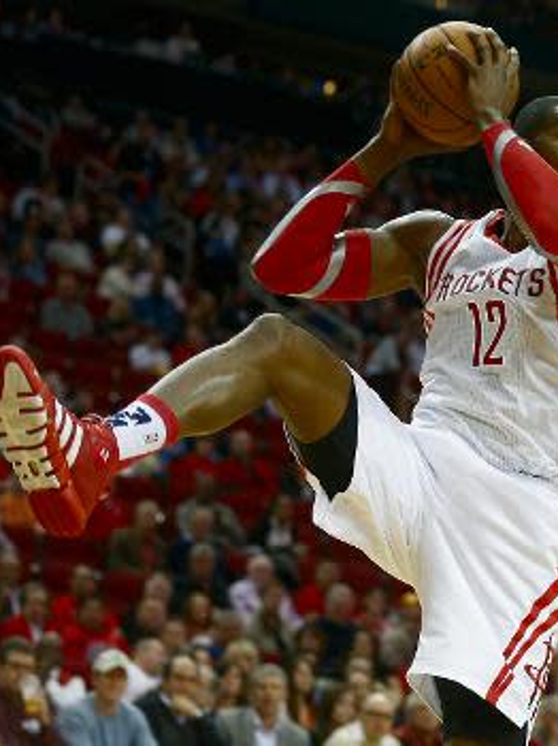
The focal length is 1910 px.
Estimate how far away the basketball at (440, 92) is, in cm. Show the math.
Endpoints: (449, 21), (449, 148)
Physical size ≈ 34.8 cm
Size in the image = 148 - 21 = 127 px
Depth = focal length * physical size / size in the image = 1910 * 34.8 / 127 = 523.4 cm
